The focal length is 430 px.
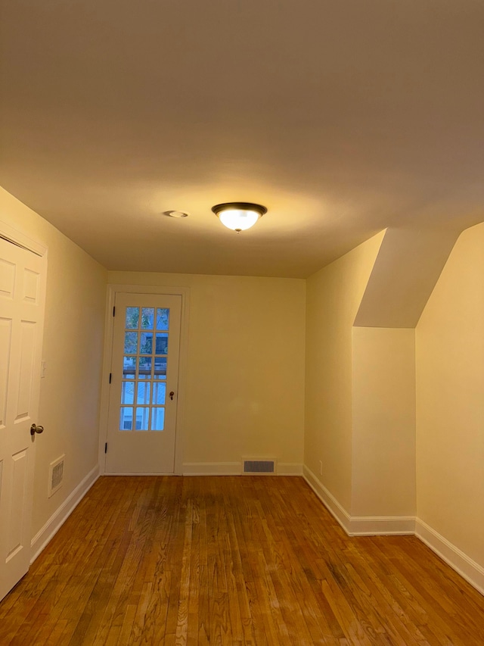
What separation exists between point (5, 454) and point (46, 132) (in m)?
1.80

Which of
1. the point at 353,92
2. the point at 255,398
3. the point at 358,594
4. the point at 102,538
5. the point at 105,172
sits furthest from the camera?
the point at 255,398

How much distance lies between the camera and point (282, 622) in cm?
243

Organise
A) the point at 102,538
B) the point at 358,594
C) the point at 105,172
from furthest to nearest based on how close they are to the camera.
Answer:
the point at 102,538 > the point at 358,594 > the point at 105,172

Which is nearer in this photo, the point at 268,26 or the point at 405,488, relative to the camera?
the point at 268,26

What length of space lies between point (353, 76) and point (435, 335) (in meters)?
2.60

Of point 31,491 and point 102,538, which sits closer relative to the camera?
point 31,491

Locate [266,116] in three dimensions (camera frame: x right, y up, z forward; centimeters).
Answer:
(9, 76, 159)

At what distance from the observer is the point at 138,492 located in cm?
448

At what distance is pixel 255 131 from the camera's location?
5.59 feet

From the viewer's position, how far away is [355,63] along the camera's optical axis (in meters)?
1.29

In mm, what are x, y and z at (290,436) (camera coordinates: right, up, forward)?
(589, -1391, 5320)

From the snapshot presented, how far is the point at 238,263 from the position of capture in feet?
15.1

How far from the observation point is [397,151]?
1.86 m

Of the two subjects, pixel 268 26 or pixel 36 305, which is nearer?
pixel 268 26

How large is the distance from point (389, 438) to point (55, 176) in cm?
320

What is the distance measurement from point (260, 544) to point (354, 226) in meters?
2.51

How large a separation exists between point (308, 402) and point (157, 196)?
3429 mm

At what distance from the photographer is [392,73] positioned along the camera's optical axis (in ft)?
4.36

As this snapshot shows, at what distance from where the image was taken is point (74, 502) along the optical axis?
4023 mm

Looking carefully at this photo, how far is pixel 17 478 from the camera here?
2668mm

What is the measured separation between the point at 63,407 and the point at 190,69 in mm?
3084

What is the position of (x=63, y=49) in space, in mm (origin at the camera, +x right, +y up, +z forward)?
(-516, 788, 1252)
